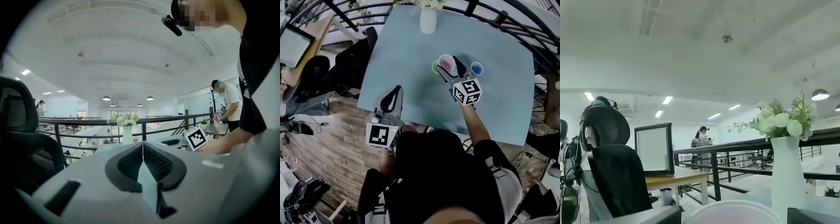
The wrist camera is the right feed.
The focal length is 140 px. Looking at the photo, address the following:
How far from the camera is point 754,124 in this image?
36.2 centimetres

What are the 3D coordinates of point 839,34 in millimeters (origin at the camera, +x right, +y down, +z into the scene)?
(3264, -2174, 2382)

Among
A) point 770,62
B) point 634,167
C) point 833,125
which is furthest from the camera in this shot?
point 833,125

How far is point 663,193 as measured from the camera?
8.382 feet

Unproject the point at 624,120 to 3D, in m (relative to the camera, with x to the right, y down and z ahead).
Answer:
(-0.282, 0.025, 0.531)

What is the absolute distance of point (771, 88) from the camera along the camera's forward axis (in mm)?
4577

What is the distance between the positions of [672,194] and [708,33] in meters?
3.486

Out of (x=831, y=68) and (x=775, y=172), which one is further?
(x=831, y=68)

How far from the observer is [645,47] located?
2.914 metres

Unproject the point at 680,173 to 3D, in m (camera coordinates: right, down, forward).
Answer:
(-0.216, 0.612, 1.384)

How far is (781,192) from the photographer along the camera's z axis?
27.9 centimetres

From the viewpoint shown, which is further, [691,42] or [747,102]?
[747,102]

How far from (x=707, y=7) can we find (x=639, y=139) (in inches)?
102.60

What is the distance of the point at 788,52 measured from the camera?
3453 millimetres

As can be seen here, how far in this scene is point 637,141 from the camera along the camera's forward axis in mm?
1377

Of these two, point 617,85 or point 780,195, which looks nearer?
point 780,195

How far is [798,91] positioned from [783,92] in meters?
0.992

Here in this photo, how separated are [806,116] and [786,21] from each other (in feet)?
11.559

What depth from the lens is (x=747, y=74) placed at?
13.508ft

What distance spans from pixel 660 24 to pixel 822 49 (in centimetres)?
406.5

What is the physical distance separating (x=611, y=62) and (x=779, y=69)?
4.474 metres

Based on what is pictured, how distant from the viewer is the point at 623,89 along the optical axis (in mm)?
2694

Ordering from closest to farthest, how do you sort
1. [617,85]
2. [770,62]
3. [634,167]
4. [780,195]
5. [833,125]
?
1. [780,195]
2. [634,167]
3. [617,85]
4. [770,62]
5. [833,125]
